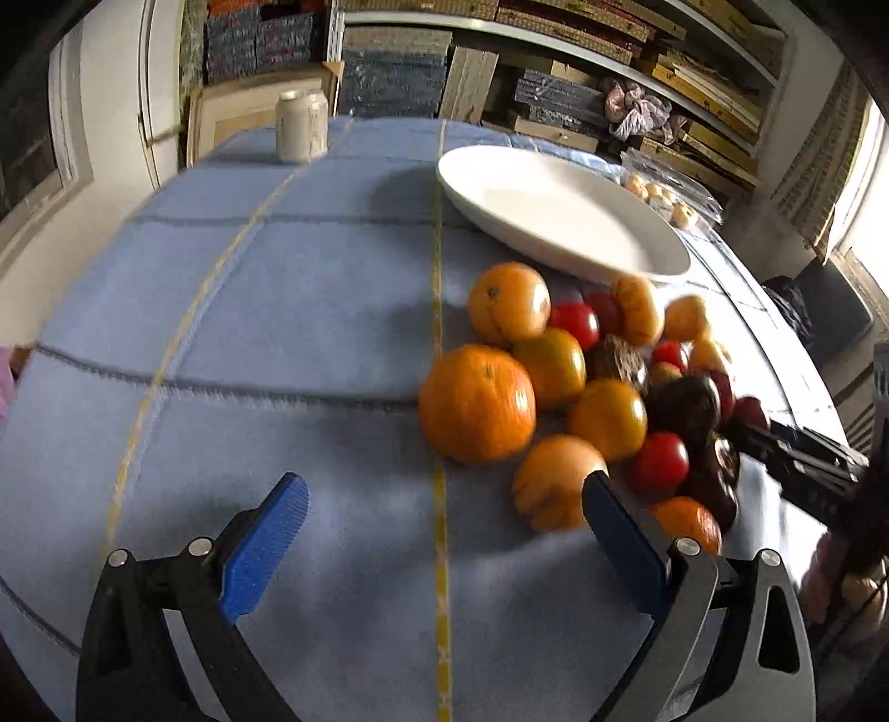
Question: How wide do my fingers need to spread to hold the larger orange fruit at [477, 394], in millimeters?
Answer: 46 mm, roughly.

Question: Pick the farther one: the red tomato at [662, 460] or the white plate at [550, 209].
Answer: The white plate is further.

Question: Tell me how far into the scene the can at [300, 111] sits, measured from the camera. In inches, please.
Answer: Close to 10.5 in.

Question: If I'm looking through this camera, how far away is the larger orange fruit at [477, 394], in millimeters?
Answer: 124 mm.

